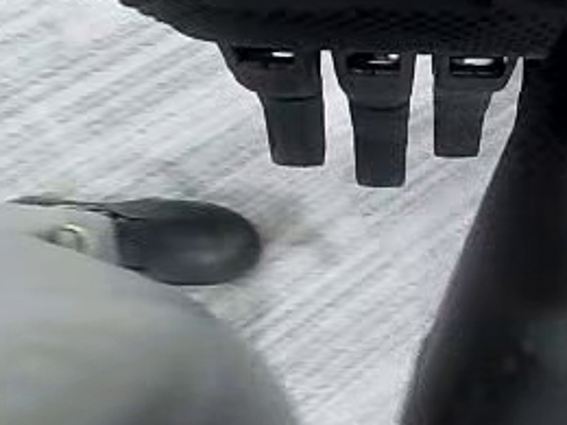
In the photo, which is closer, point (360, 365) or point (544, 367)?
point (544, 367)

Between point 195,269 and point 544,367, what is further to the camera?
point 195,269

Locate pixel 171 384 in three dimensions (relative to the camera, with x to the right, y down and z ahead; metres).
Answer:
(-0.025, 0.040, 0.172)

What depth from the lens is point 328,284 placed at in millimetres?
634

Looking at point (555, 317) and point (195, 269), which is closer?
point (555, 317)

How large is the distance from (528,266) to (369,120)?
85 mm

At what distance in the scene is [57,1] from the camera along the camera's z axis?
596mm

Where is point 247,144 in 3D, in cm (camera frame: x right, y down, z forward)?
(-3.0, -6.0, 60.9)

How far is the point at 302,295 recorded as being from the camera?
633 mm

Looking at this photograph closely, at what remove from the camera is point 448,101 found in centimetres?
14.4

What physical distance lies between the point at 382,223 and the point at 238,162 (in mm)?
143

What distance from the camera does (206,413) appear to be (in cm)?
16.8

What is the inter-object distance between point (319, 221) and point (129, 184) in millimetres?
162

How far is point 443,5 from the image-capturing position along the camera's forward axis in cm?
7.0

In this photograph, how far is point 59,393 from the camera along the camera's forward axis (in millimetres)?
165

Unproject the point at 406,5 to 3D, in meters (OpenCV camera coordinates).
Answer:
(0.013, -0.023, 0.071)

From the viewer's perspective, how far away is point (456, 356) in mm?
87

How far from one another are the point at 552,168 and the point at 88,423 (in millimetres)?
123

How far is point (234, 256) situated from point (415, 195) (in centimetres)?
17.8

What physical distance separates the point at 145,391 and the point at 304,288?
18.41 inches

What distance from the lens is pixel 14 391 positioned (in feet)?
0.546
